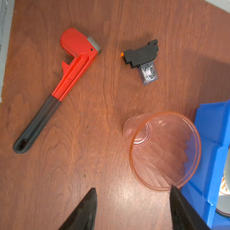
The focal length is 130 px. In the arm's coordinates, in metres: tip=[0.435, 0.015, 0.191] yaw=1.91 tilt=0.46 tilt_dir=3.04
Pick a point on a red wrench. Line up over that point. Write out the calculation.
Red wrench: at (70, 65)
Going straight down, the gripper lands at: (115, 140)
Gap right in the image ~ -0.076 m
Gap up in the image ~ 0.131 m
Image right, in the arm's axes = (cos(yaw), sin(yaw)) = (cos(1.91), sin(1.91)) = (-0.333, 0.943)
Image up, in the arm's axes = (-sin(yaw), cos(yaw)) = (-0.943, -0.333)
Move = gap right * image right + gap up * image up = -0.076 * (-0.333, 0.943) + 0.131 * (-0.943, -0.333) = (-0.098, -0.115) m
Target = tip + move = (0.435, 0.015) + (-0.098, -0.115) = (0.337, -0.100) m
Length of the move = sqrt((-0.098)**2 + (-0.115)**2) = 0.151 m
Lined up before moving (within 0.02 m)? 0.151 >= 0.02, so no
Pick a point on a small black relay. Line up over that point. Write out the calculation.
Small black relay: at (141, 57)
Going straight down, the gripper lands at: (115, 140)
Gap right in the image ~ 0.049 m
Gap up in the image ~ 0.152 m
Image right, in the arm's axes = (cos(yaw), sin(yaw)) = (cos(1.91), sin(1.91)) = (-0.333, 0.943)
Image up, in the arm's axes = (-sin(yaw), cos(yaw)) = (-0.943, -0.333)
Move = gap right * image right + gap up * image up = 0.049 * (-0.333, 0.943) + 0.152 * (-0.943, -0.333) = (-0.160, -0.004) m
Target = tip + move = (0.435, 0.015) + (-0.160, -0.004) = (0.275, 0.011) m
Length of the move = sqrt((-0.160)**2 + (-0.004)**2) = 0.160 m
Lined up before moving (within 0.02 m)? 0.160 >= 0.02, so no
